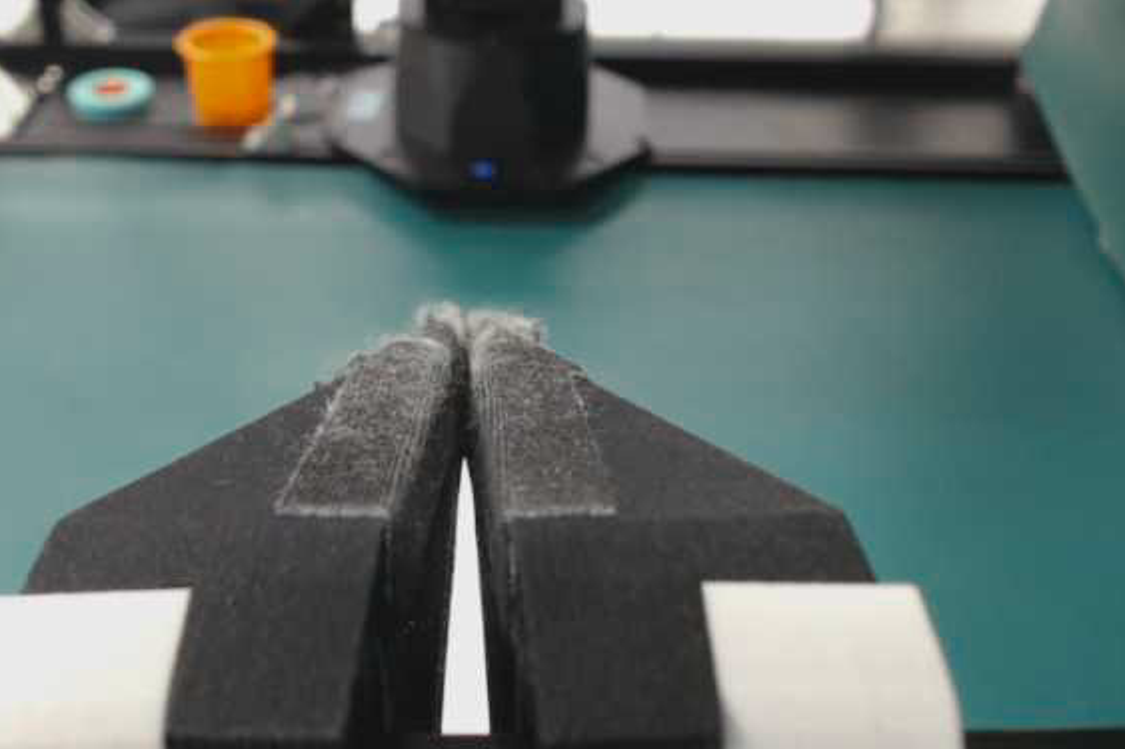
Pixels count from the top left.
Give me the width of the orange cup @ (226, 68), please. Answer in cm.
About 5.6 cm
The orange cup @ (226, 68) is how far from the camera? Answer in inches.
About 31.6 in
